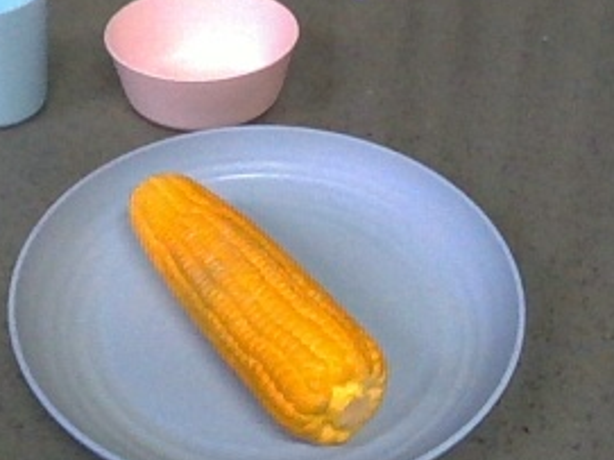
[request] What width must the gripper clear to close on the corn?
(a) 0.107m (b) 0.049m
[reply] b
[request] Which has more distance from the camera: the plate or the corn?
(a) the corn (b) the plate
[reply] b
